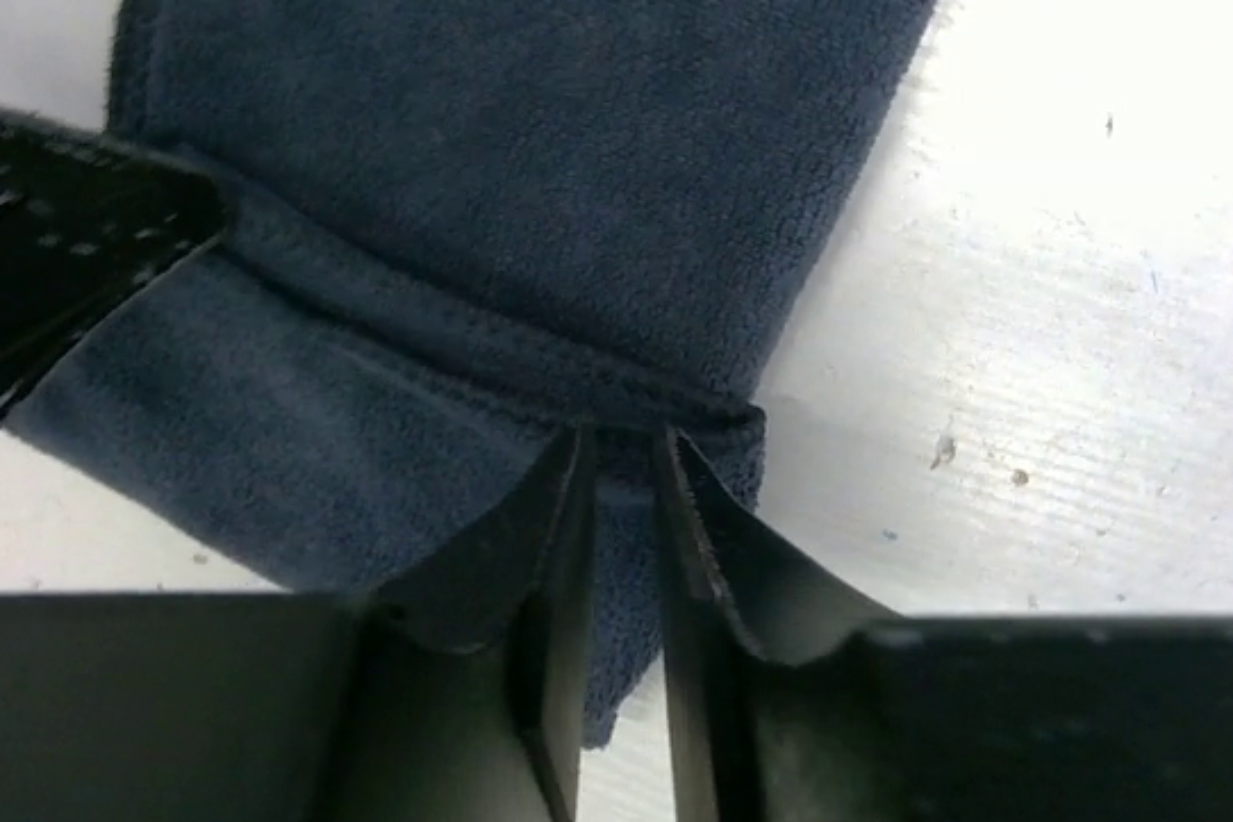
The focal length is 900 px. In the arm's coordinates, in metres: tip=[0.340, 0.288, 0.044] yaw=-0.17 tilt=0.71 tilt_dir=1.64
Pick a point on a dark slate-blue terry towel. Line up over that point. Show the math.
Dark slate-blue terry towel: at (528, 60)
Going straight down, the gripper lands at: (641, 423)
Offset right in the image ≈ -0.022 m
Offset up in the image ≈ 0.066 m
Image right, in the arm's axes = (cos(yaw), sin(yaw)) = (cos(-0.17), sin(-0.17)) = (0.986, -0.169)
Image up, in the arm's axes = (-sin(yaw), cos(yaw)) = (0.169, 0.986)
Move = offset right * image right + offset up * image up = -0.022 * (0.986, -0.169) + 0.066 * (0.169, 0.986) = (-0.011, 0.069) m
Goal = tip + move = (0.340, 0.288) + (-0.011, 0.069) = (0.329, 0.357) m
Length of the move = sqrt((-0.011)^2 + 0.069^2) = 0.070 m
Lined up to begin with (within 0.02 m)? 0.070 >= 0.02, so no
